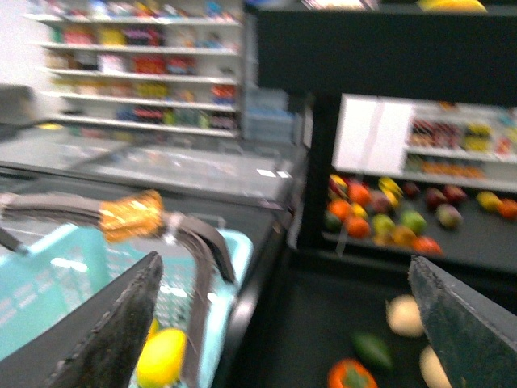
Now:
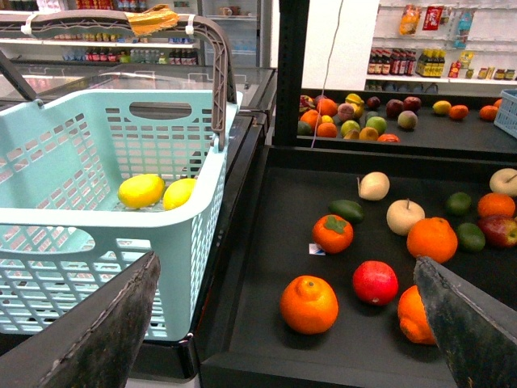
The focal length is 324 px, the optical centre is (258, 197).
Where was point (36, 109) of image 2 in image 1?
[18, 261]
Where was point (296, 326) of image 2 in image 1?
out of view
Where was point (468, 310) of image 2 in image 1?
on the gripper
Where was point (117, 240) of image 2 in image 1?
out of view
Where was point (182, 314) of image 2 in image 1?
out of view
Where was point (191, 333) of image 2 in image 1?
out of view
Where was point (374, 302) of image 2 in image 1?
out of view
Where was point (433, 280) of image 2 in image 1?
on the gripper
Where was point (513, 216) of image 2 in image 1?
out of view
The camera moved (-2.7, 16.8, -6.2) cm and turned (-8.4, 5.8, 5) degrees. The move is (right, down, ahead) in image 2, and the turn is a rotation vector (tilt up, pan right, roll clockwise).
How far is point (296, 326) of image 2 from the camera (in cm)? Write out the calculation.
Match in image 1: out of view, so can't triangulate
Depth by eye ≈ 50.8 cm
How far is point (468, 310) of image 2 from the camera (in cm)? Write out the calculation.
Match in image 1: it moves with the camera, so can't triangulate
Depth by eye ≈ 7.9 cm
